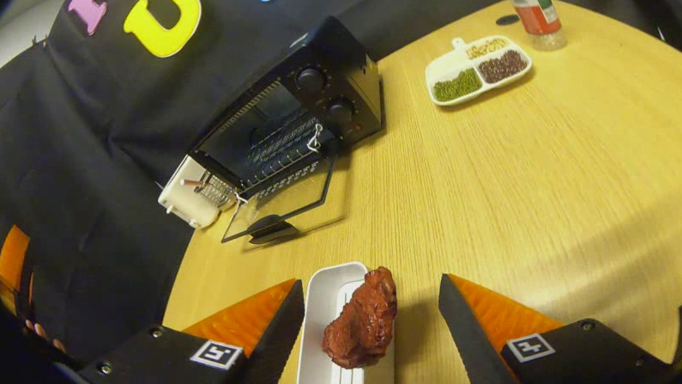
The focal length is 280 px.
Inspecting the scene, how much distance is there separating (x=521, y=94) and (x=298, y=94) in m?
0.287

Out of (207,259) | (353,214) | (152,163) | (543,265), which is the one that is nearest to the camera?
(543,265)

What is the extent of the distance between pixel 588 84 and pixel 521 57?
11.1cm

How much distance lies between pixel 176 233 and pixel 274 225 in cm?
106.5

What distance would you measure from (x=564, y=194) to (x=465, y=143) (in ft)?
0.437

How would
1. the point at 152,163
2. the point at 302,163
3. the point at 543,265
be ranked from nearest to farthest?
the point at 543,265
the point at 302,163
the point at 152,163

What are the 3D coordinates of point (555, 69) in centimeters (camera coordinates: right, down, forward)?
(26.0, -16.5, 22.8)

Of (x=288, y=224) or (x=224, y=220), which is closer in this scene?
(x=288, y=224)

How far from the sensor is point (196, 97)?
761 millimetres

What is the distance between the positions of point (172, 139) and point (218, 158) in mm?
581

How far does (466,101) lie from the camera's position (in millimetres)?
310

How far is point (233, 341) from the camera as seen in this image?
85 millimetres

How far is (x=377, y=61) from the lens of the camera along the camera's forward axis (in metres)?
0.625

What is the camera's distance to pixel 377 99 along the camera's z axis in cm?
41.6

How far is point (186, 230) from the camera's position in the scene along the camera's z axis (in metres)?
1.161

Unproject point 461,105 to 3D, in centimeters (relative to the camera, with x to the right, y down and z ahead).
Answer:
(15.5, -12.5, 31.5)

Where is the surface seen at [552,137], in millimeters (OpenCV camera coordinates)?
(195, -53, 197)

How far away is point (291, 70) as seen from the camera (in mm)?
321

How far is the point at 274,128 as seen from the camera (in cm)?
58.2

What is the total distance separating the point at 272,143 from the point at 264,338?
1.749ft

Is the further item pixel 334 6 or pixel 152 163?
pixel 152 163

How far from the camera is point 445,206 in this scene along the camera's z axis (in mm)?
246

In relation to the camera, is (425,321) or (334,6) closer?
(425,321)
